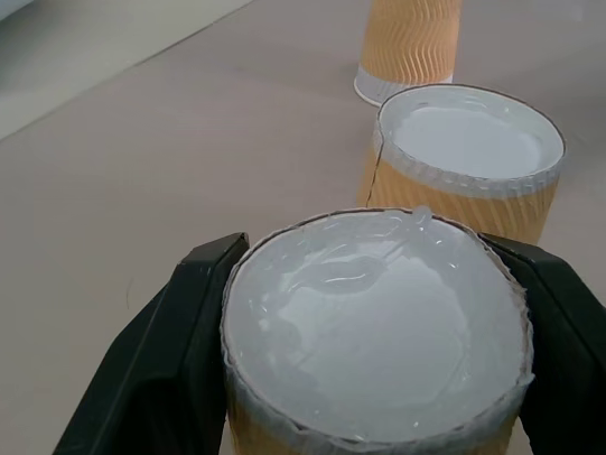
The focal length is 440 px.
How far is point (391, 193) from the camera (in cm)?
12.1
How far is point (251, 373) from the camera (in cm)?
6.2
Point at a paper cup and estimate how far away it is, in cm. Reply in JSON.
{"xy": [376, 332], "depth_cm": 6.9}
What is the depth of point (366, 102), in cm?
30.5
